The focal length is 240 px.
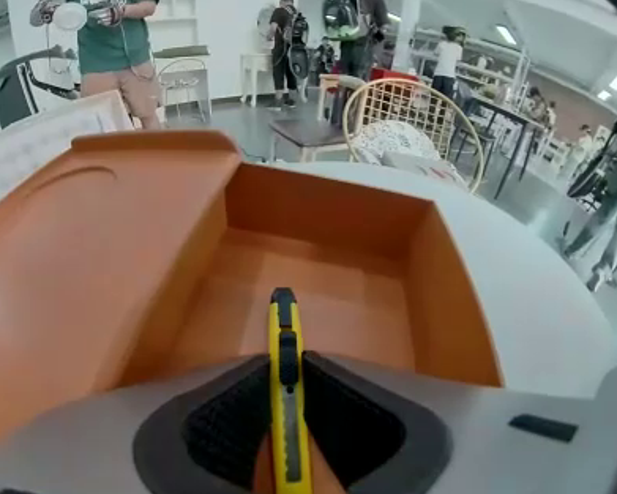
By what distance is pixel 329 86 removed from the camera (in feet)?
3.912

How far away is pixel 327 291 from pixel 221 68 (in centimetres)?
364.5

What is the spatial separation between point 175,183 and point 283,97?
12.172ft

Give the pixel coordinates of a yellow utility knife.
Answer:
[284,352]

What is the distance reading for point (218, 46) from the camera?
7.879ft

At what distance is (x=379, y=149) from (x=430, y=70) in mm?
4302

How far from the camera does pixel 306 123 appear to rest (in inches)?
49.19

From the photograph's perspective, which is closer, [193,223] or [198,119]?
[193,223]

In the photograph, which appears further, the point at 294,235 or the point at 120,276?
the point at 294,235

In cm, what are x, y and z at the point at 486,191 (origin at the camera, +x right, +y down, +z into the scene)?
(187.9, -56.7, 218.2)

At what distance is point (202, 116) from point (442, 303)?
126.90 inches

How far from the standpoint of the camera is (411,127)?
887 millimetres

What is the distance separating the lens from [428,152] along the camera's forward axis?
2.809 feet

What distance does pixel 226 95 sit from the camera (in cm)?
288.2

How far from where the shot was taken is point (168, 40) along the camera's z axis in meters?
1.969

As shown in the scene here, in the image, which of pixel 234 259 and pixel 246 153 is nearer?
pixel 234 259

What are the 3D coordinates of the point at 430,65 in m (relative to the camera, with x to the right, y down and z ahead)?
(2.249, -3.227, 3.440)

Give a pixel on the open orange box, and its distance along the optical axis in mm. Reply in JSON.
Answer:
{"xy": [461, 305], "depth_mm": 106}

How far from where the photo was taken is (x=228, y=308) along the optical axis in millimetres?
137

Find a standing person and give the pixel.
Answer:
(108,11)
